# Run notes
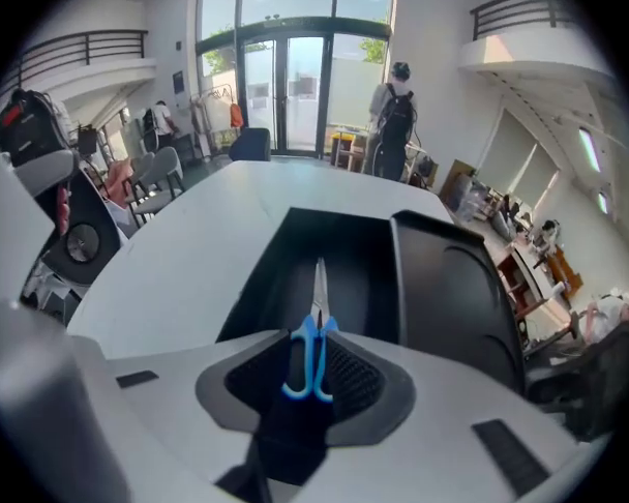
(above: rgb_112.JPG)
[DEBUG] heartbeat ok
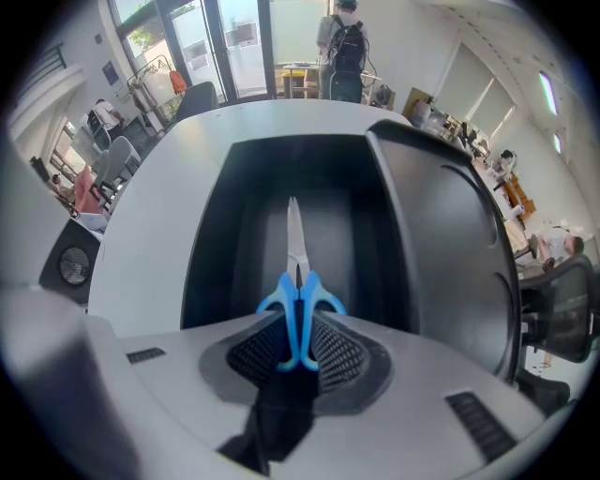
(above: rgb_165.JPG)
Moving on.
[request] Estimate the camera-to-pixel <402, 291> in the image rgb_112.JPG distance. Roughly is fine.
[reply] 115mm
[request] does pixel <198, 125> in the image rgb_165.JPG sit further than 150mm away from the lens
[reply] yes
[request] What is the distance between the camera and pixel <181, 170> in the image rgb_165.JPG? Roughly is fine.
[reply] 202mm
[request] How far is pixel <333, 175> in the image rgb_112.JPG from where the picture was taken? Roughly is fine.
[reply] 435mm
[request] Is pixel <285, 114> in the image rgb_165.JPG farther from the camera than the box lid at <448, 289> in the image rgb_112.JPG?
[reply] yes
